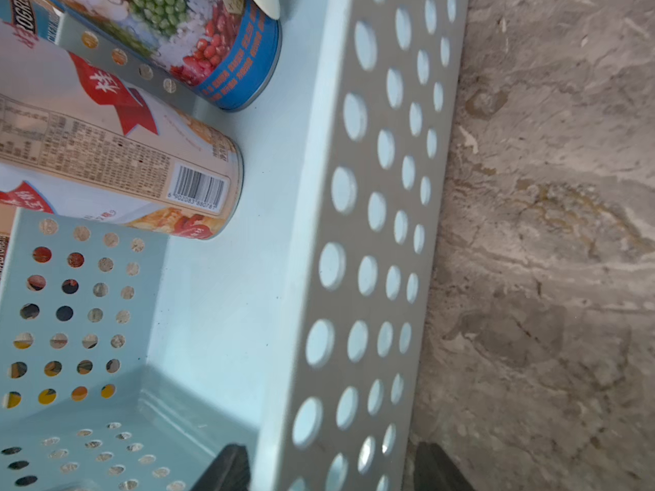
**Question:** In the gripper's camera frame: up or down to point at the white-lidded can at (28, 130)? Format: JSON
**Answer:** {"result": "up"}

**Question:** How far does the white-lidded can at (28, 130) sit to either side of the jaws in cm? Format: JSON Use signs: + is right.
**Answer:** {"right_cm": -11.6}

**Question:** From the wrist camera view, how far is the basket at (250, 339) from the fingertips in cm? Format: JSON
**Answer:** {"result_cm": 10.1}

